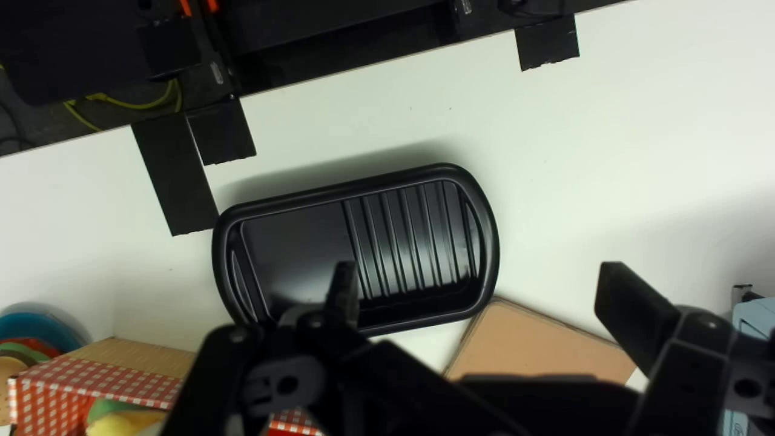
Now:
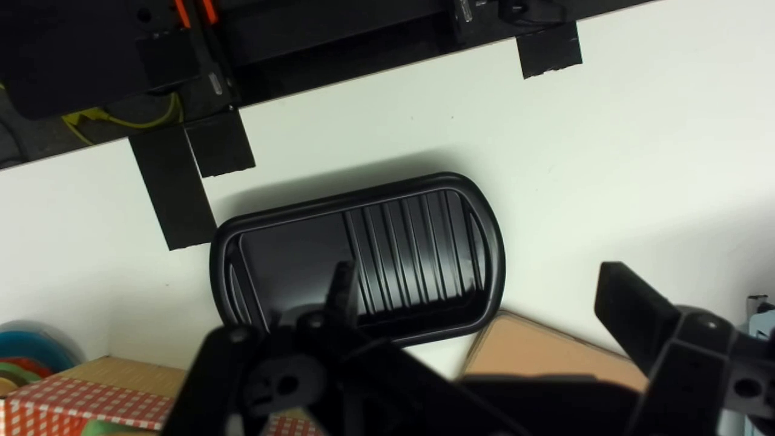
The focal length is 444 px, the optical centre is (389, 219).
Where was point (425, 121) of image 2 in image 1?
[423, 112]
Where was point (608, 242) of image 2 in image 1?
[600, 232]
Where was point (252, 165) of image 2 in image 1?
[253, 153]
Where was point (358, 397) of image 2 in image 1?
on the gripper
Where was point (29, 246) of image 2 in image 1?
[34, 230]
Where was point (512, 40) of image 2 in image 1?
[511, 32]
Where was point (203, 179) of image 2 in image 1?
[205, 167]
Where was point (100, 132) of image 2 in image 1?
[97, 112]
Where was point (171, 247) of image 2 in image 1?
[173, 233]
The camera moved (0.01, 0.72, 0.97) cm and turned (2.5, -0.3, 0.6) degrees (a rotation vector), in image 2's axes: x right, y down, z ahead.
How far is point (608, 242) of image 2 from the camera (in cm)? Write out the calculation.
In image 1: (600, 232)
Lens distortion: small
Without the rotation = (600, 232) rotated by (-2.5, 0.3, -0.6) degrees = (604, 249)
Disparity in y = 249 - 242 = 7 px, too small to triangulate
Depth by eye ≈ 41.3 cm
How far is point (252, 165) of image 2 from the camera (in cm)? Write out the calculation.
In image 1: (253, 153)
Lens distortion: small
Without the rotation = (253, 153) rotated by (-2.5, 0.3, -0.6) degrees = (256, 174)
Disparity in y = 174 - 165 = 9 px, too small to triangulate
Depth by eye ≈ 38.9 cm
